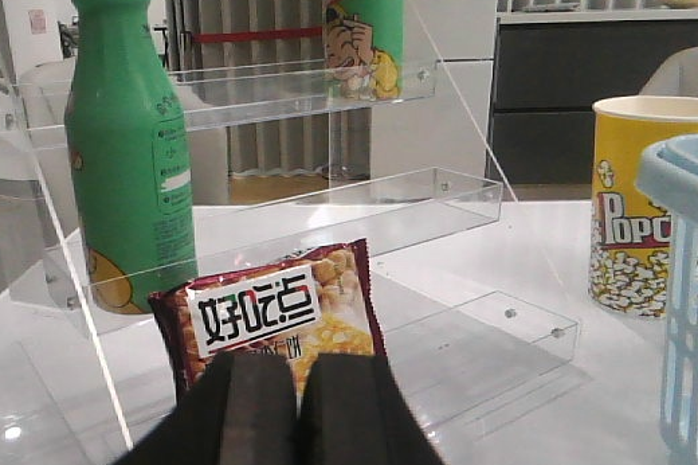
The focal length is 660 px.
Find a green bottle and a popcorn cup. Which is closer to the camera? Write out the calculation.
Green bottle: at (128, 160), depth: about 35.2 cm
Popcorn cup: at (630, 200), depth: about 54.9 cm
Depths: 35.2 < 54.9
Closer: green bottle
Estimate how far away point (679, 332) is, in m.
0.367
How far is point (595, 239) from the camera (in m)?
0.595
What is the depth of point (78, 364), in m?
0.534
